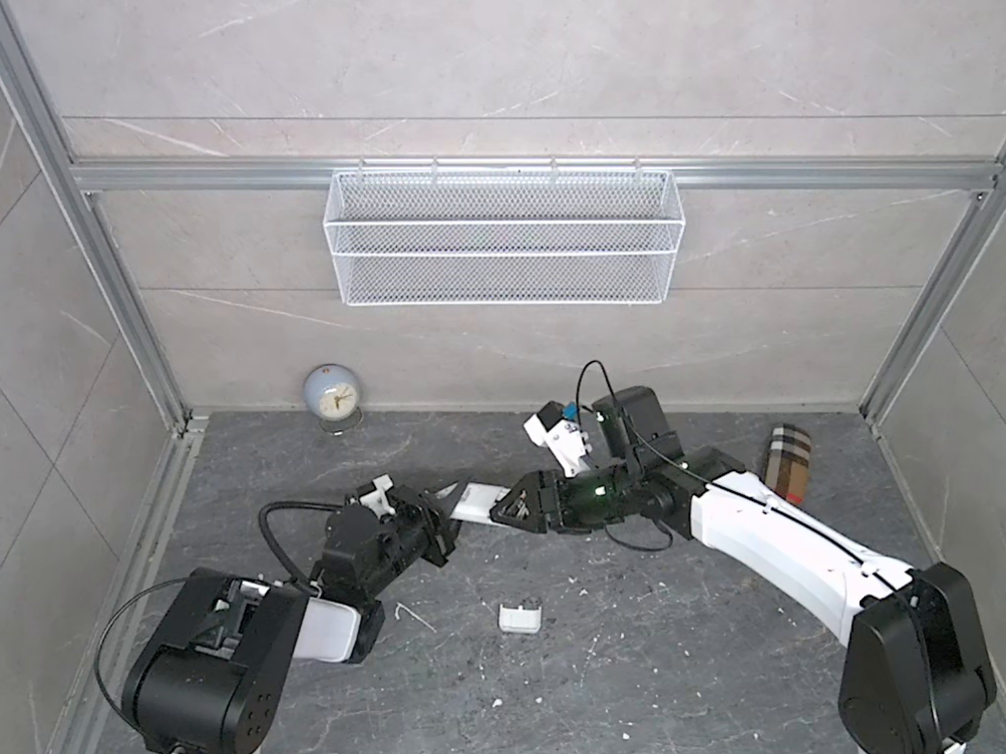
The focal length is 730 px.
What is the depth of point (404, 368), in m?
1.20
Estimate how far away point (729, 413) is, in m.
1.24
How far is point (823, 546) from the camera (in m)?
0.56
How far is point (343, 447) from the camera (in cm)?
118.6
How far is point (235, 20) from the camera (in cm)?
80.7
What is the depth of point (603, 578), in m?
1.03
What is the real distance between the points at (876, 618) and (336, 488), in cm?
80.5
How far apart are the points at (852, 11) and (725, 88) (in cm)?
14.5
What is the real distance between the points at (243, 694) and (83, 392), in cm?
69.4
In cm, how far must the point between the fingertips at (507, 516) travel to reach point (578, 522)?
10.2
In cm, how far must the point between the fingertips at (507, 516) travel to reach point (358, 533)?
18.8
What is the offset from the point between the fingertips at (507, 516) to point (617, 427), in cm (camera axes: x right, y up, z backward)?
10.8, 9.7, 13.1
